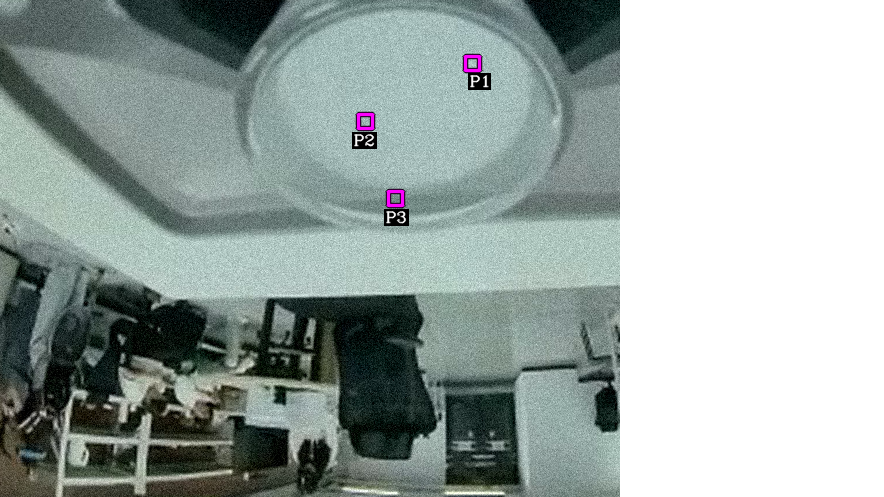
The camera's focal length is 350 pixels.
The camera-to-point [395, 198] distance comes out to 51 mm.
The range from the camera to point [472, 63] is 37 mm.
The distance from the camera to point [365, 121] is 46 mm.
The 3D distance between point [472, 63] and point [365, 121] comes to 16 mm.
